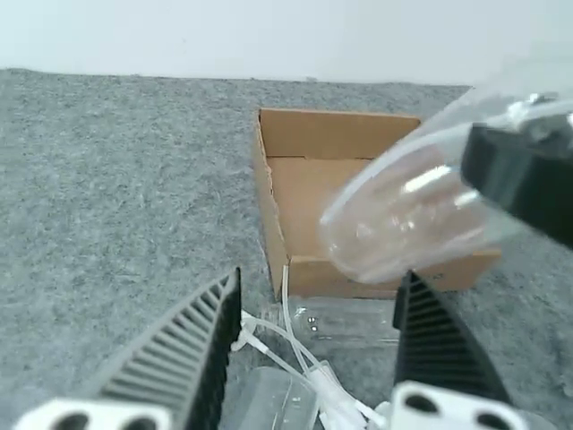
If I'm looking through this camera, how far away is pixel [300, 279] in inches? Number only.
10.2
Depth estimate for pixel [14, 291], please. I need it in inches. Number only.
10.0
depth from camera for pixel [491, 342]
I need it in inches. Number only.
11.5
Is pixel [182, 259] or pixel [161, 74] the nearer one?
pixel [182, 259]
